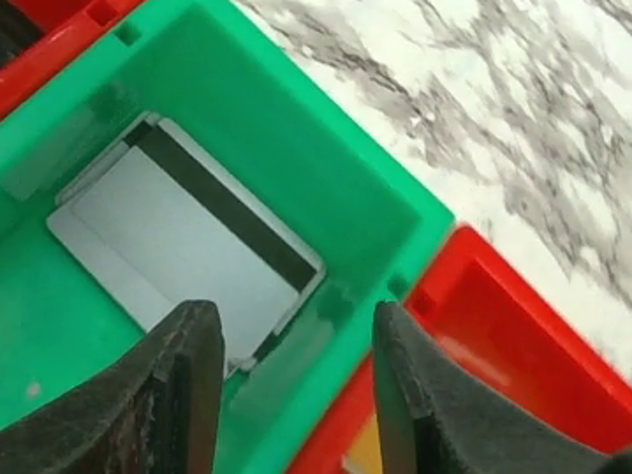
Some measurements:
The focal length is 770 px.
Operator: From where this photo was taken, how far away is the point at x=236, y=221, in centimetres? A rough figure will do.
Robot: The camera is 30cm from the point at x=236, y=221.
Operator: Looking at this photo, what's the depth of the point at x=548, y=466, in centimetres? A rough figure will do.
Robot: Maybe 7cm.
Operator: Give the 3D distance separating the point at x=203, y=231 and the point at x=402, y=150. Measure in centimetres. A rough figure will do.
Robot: About 11cm, straight-line.
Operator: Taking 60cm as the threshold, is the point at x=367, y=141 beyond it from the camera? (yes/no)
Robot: No.
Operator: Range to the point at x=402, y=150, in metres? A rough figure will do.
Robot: The camera is 0.35m from the point at x=402, y=150.
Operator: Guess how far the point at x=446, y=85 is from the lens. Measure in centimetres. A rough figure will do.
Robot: I'd estimate 37cm.
